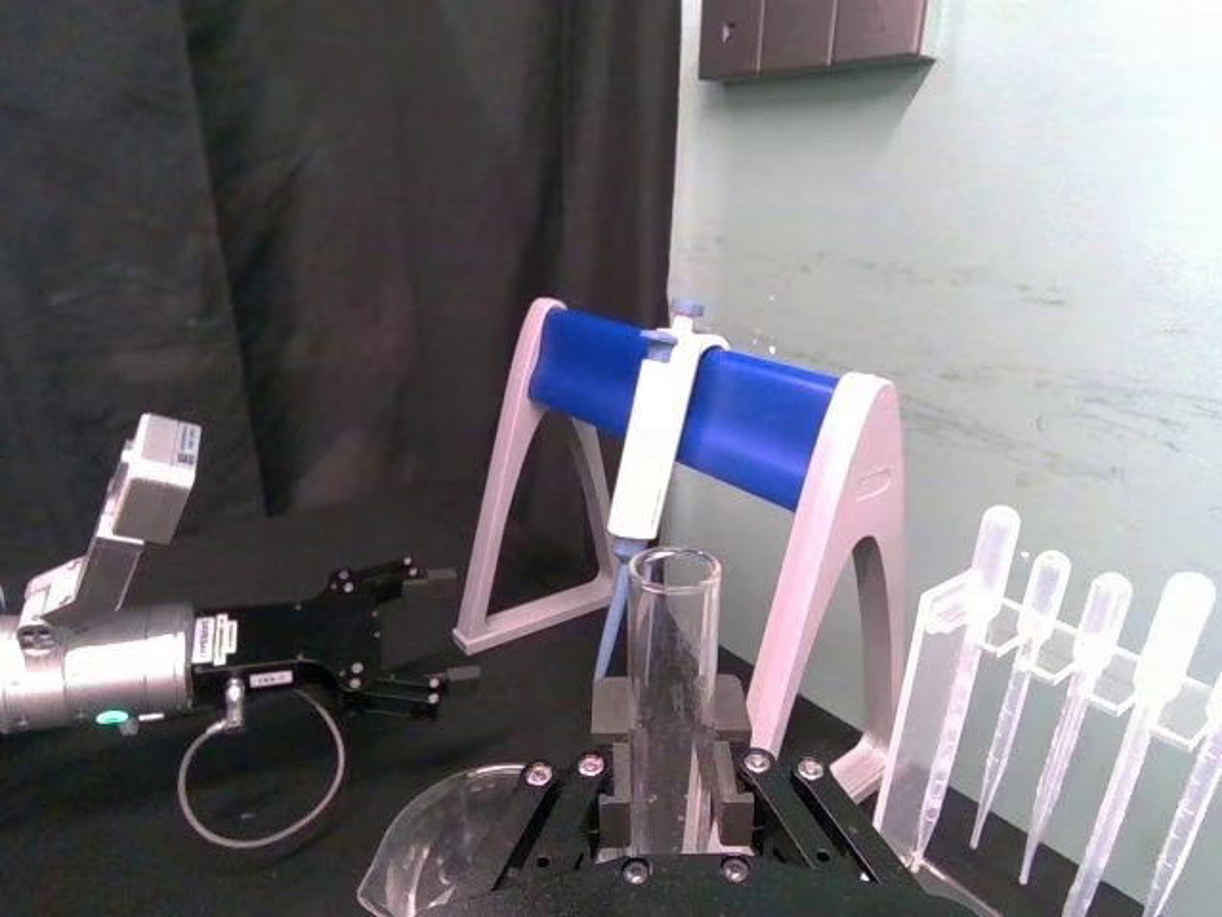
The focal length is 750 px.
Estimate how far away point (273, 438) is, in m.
0.811
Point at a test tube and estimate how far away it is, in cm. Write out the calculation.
Pixel: (659, 791)
Edge pixels: (632, 701), (711, 701)
Size in the image = 711 - 632 = 79 px
True size: about 1.5 cm
Distance = focal length * true size / size in the image = 750 * 1.5 / 79 = 14.2 cm
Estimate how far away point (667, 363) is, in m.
0.415
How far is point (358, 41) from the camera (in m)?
0.731
